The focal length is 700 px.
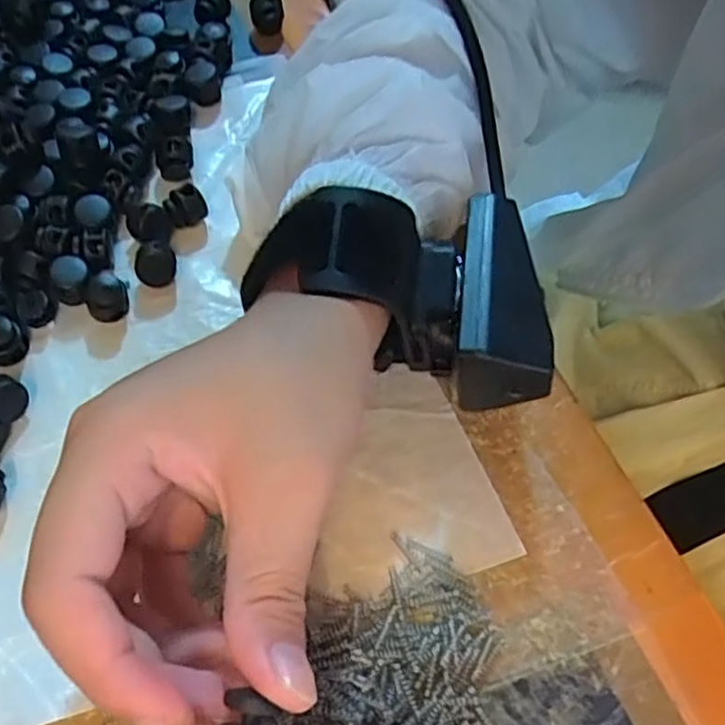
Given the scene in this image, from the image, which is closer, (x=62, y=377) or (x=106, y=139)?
(x=62, y=377)

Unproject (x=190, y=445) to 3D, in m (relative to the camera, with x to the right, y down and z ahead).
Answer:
(-0.042, 0.020, 0.164)

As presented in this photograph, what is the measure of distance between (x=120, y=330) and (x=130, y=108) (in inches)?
4.39

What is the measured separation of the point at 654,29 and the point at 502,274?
11.6cm

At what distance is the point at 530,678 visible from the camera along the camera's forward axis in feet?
0.719

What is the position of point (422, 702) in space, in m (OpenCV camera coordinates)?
(0.018, 0.104, 0.207)

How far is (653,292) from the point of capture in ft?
1.099

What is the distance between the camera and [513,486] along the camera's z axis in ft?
0.838

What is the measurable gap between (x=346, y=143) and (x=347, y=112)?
11 mm

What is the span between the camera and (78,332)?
0.901ft

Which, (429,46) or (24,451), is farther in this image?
(429,46)

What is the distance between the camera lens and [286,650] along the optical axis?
14.6cm

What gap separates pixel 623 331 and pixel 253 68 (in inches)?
10.26

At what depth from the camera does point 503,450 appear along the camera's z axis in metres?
0.263

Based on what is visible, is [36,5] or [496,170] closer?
[496,170]

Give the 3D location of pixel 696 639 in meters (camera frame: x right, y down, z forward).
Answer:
(0.106, 0.090, 0.231)

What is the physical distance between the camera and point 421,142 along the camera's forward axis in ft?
0.816

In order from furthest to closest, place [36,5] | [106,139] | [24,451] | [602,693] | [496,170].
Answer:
1. [36,5]
2. [106,139]
3. [496,170]
4. [24,451]
5. [602,693]

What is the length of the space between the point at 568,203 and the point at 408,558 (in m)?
0.383

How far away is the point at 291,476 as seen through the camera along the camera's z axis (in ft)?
0.540

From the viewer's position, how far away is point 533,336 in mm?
224

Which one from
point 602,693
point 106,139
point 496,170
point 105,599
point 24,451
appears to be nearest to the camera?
point 105,599

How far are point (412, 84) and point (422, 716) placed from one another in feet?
0.673
